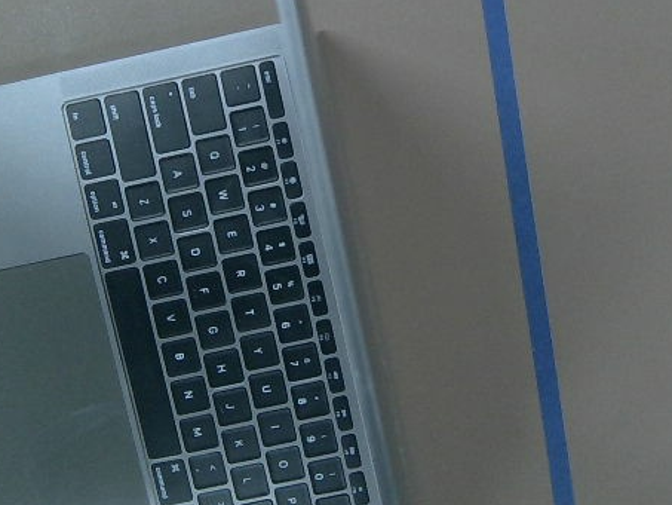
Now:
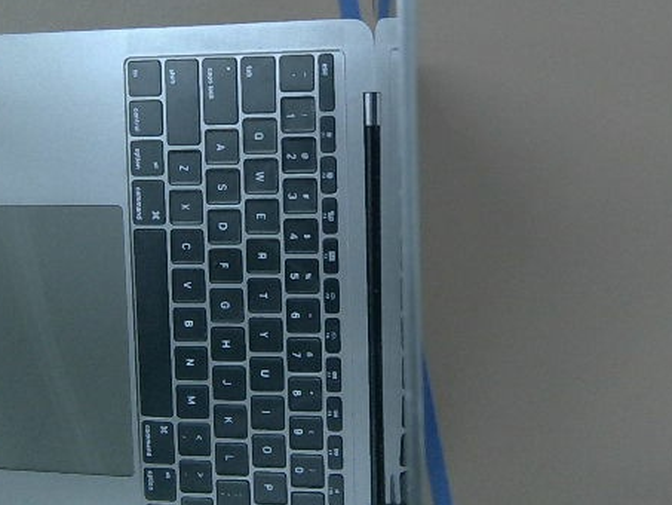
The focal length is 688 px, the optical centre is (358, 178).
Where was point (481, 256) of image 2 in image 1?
[616, 228]
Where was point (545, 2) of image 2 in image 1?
out of view
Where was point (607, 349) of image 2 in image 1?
out of view
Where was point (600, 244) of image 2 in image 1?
out of view
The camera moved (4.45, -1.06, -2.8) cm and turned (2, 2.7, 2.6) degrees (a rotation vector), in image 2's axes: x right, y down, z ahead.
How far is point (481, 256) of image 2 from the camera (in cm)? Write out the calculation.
Same point in image 1: (616, 228)
Lens distortion: small
With the camera's turn undone = (616, 228) rotated by (-2, -2.7, -2.6) degrees = (583, 240)
Shift in x = 583 - 481 = 102 px
Pixels from centre = 583 - 358 = 225 px
Depth = (focal length * move right - pixels from centre * move ahead) / shift = (688 * 4.45 - 225 * (-2.8)) / 102 = (3061.6 - (-630)) / 102 = 3691.6 / 102 = 36.2 cm
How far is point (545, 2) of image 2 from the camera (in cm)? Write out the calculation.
Same point in image 1: out of view, so can't triangulate
Depth by eye ~ 35.2 cm
